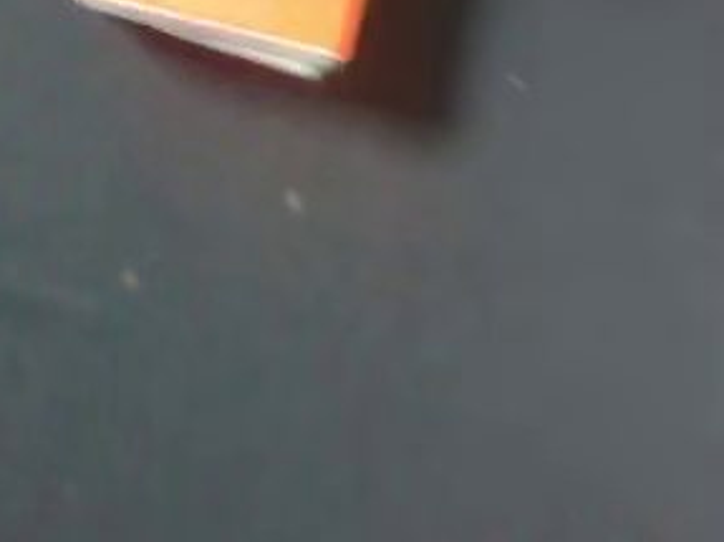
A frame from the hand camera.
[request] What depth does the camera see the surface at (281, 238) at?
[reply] Looks like 36.0 cm.
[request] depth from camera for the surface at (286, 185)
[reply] It's roughly 35.9 cm from the lens.
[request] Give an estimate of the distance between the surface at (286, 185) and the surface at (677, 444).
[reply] The distance is about 10.9 cm.
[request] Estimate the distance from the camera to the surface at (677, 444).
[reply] It's 37.2 cm away.
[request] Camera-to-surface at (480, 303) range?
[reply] Depth: 36.5 cm.
